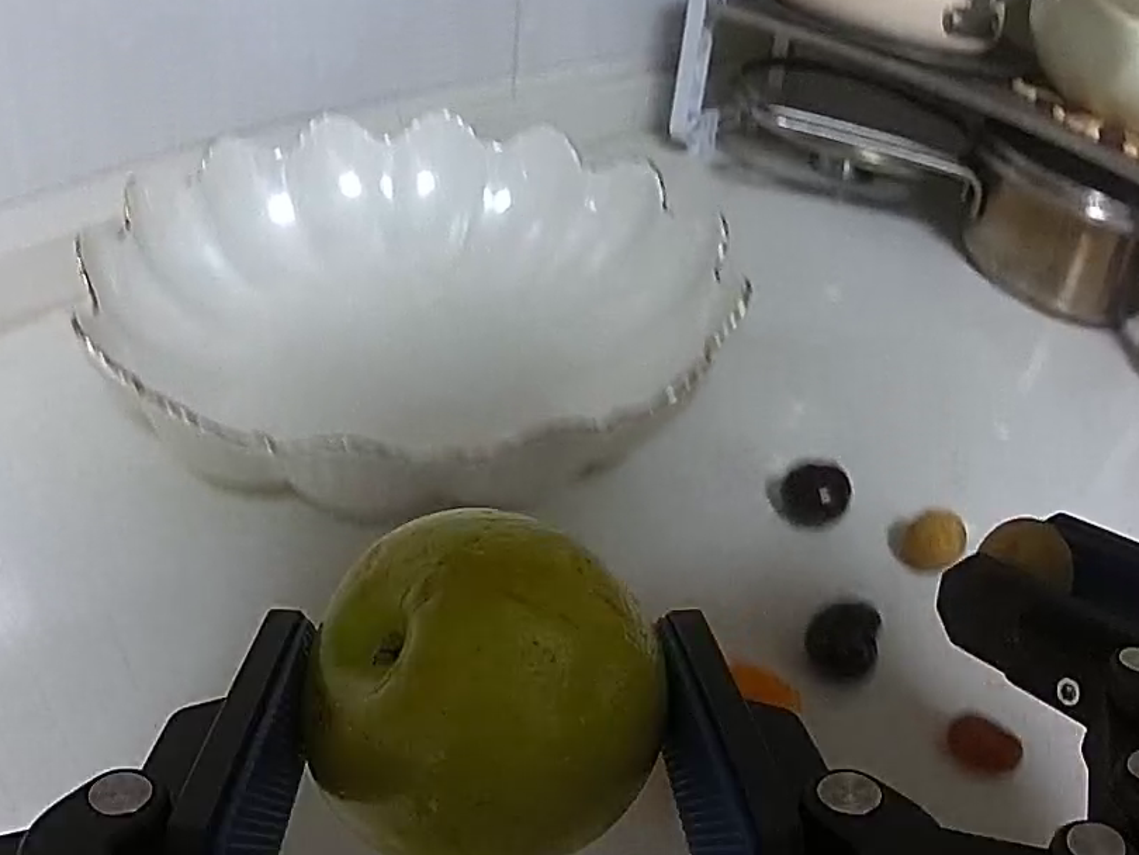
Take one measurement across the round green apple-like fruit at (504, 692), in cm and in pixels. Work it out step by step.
Physical span ≈ 4.3 cm
Edge pixels: (307, 692), (664, 692)
Span in the image = 664 - 307 = 357 px
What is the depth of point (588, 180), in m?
0.444
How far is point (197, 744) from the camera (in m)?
0.086
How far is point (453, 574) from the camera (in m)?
0.098
